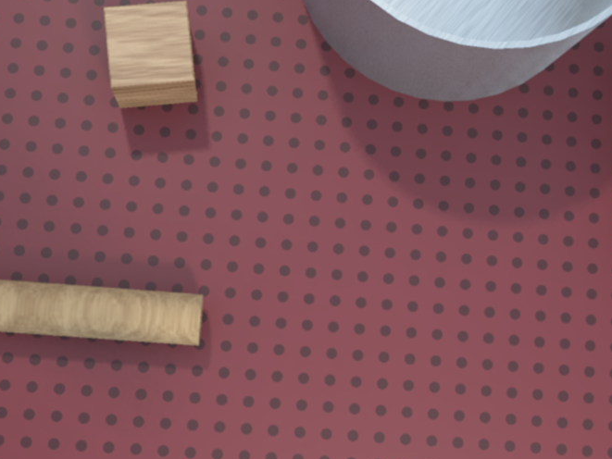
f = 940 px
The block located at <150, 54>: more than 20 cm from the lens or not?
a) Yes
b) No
a
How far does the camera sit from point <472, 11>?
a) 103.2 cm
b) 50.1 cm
b
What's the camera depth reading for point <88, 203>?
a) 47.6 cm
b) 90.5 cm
a
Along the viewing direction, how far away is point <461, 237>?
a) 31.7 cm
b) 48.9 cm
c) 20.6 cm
b
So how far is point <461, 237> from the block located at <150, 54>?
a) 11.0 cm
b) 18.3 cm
b
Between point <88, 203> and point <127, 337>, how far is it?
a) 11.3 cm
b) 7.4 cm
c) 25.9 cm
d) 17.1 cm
b
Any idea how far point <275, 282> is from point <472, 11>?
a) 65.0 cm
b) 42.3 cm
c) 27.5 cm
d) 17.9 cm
d
